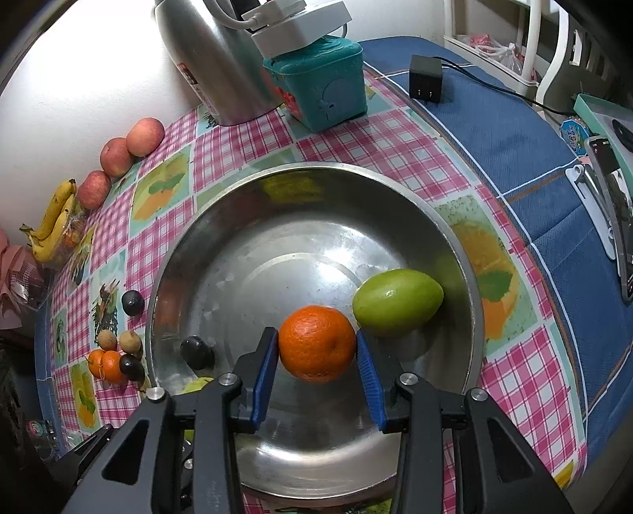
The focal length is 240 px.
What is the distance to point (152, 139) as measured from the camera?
297 mm

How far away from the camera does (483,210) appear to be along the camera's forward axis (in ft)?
0.507

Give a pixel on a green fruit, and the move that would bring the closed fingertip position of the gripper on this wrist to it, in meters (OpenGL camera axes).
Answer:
[397, 302], offset (0.042, 0.020, 0.007)

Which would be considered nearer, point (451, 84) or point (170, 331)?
point (170, 331)

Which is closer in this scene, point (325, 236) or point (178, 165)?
point (325, 236)

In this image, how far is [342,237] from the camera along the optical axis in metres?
0.175

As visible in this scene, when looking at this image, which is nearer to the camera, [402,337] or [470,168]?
[402,337]

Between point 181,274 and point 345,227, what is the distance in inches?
5.41

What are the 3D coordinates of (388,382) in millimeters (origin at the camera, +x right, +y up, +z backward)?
(25, -38, -76)

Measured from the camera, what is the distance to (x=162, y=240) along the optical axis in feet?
0.756

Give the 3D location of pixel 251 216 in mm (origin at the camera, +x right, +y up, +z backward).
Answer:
(-52, 45, -189)

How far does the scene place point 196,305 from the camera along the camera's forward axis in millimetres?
186

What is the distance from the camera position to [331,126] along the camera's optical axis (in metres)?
0.221

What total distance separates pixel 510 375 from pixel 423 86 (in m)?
0.283

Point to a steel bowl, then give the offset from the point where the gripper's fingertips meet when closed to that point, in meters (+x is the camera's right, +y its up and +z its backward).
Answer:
(158,300), offset (-0.129, 0.014, -0.037)

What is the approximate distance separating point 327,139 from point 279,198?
0.091 meters

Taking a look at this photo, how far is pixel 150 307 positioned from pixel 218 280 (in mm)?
64

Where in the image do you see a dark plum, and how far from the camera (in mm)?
(196, 351), 157 mm

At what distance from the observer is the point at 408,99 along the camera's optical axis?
212mm

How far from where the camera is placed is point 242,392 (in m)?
0.074
